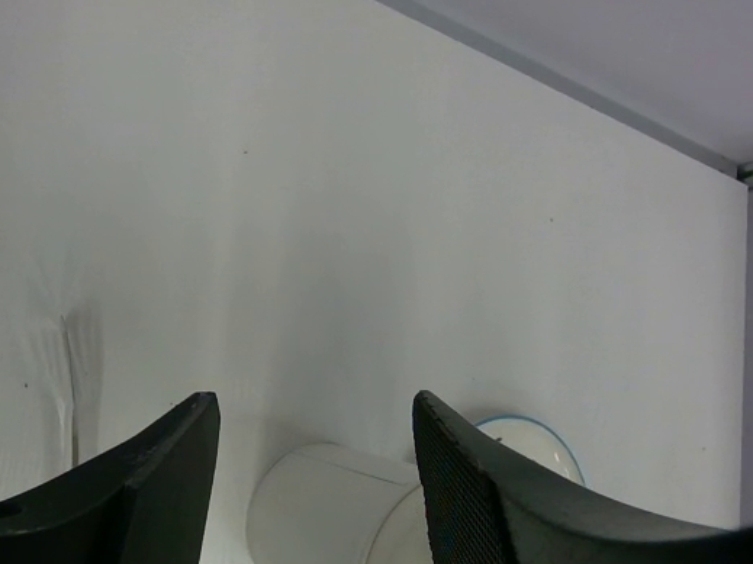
1. What forward advance puts the fingertips level with the lunch box at <330, 550>? Use centimetres. Number only.
1.9
2. Do we move right or left to line up with the lunch box at <330, 550>?
right
